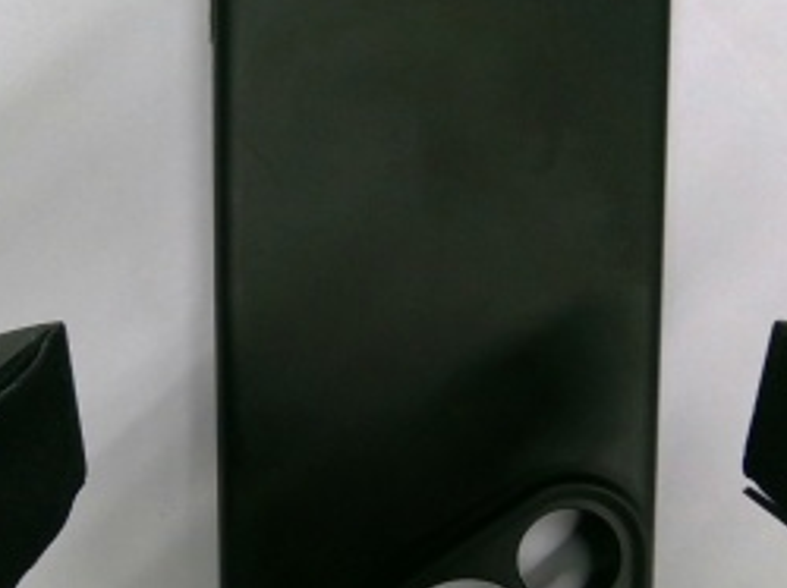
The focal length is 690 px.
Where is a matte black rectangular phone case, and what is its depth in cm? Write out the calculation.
Position in the image: (439, 95)
Edges: (221, 345), (656, 345)
Span in pixels = 656 − 221 = 435 px
True span ≈ 7.6 cm
Distance from the camera = focal length × true span / span in pixels = 690 × 7.6 / 435 = 12.1 cm
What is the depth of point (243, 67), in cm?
11.2
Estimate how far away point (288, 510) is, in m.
0.117
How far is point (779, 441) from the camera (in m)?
0.085
